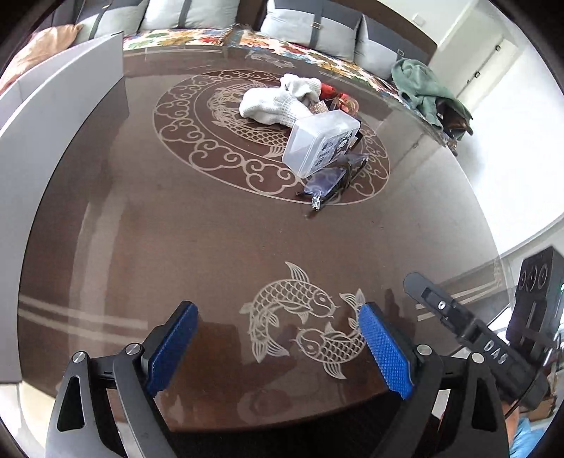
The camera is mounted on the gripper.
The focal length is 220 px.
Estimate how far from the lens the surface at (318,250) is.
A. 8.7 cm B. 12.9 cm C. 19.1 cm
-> C.
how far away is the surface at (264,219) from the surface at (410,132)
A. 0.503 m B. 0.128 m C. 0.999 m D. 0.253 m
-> A.
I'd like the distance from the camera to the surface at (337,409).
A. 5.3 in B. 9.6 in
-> A.
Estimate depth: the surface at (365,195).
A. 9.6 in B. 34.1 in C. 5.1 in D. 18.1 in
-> A.
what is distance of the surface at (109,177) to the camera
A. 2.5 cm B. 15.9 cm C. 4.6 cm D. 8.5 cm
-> B.
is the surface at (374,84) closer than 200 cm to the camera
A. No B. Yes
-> B.
